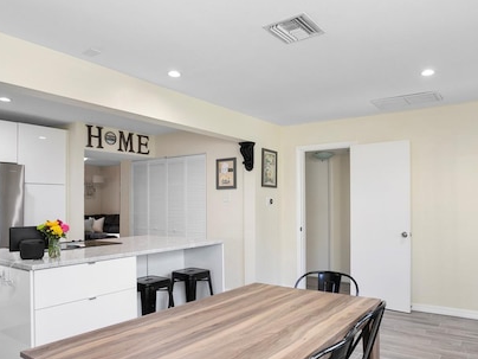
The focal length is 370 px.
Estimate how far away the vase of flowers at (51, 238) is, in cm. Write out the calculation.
Edge pixels: (53, 219), (53, 258)
True span ~ 28.8 cm
Span in pixels = 258 - 219 = 39 px
Depth = focal length * true span / span in pixels = 370 * 28.8 / 39 = 273.2 cm
